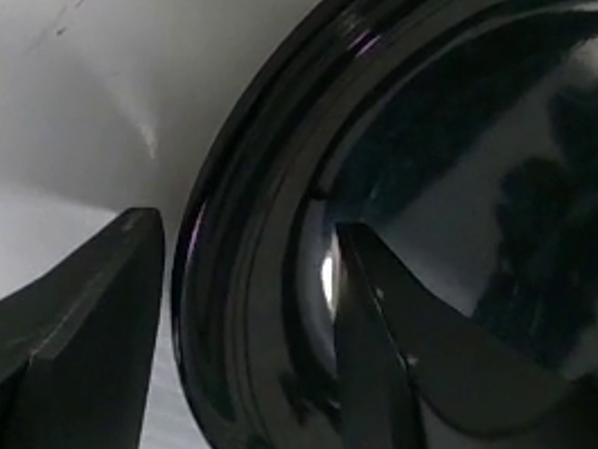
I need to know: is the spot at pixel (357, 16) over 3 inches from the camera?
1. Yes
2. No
1. Yes
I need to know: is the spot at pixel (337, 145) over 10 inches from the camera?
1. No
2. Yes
1. No
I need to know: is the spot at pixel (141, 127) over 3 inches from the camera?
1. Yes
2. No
1. Yes
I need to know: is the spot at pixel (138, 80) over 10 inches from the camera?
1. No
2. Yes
1. No
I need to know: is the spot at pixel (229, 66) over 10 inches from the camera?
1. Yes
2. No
2. No
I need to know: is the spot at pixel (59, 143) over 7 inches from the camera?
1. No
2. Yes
1. No
